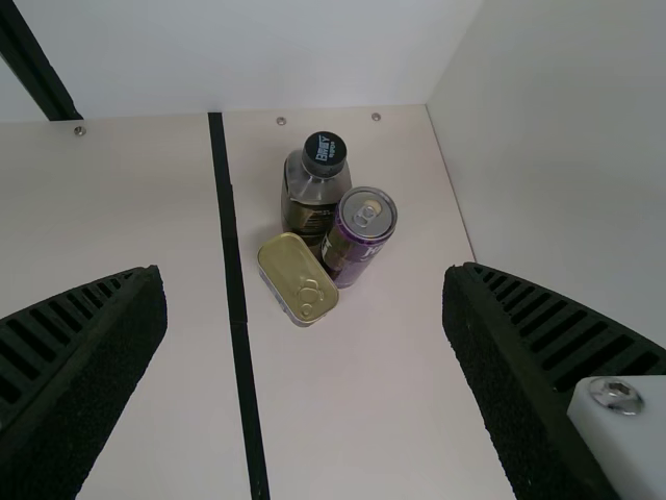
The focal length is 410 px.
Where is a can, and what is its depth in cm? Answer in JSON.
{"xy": [357, 232], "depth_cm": 36.1}
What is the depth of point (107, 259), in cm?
46.1
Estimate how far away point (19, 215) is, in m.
0.462
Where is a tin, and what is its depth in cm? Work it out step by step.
Position in the image: (298, 280)
Endpoints: (269, 239), (322, 316)
Apparent size = sqrt((322 - 269)**2 + (316 - 239)**2) = 93 px
Actual size ~ 10.1 cm
Distance from the camera = focal length * actual size / apparent size = 410 * 10.1 / 93 = 44.5 cm
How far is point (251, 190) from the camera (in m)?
0.525
